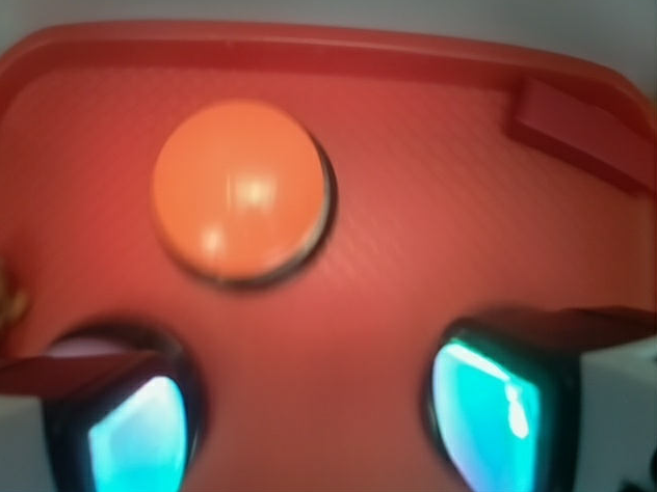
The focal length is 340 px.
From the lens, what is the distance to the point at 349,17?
174 mm

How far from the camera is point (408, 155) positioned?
0.18m

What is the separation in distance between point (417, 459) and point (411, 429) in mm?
15

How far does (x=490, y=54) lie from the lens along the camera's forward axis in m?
0.18

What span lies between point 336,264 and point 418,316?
0.159 feet

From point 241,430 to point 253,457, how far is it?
14 millimetres

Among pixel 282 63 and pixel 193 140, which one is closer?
pixel 193 140

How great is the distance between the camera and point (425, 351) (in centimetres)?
17.0

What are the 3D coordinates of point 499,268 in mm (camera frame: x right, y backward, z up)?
(89, -178, -12)

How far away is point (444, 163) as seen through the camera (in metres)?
0.18

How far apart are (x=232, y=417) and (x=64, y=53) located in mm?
214

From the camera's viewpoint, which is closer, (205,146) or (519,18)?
(205,146)

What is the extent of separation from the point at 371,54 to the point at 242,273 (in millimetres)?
133

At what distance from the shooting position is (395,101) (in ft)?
0.61

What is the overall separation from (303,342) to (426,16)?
17.7 cm

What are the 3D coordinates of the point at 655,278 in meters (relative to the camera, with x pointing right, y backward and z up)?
(0.190, -0.186, -0.019)

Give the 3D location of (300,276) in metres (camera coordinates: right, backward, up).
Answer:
(-0.014, -0.170, -0.015)

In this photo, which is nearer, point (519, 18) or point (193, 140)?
point (193, 140)

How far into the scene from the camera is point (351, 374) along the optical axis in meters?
0.17

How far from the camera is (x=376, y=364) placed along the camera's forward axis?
168 mm

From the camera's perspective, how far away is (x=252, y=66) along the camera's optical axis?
0.593ft
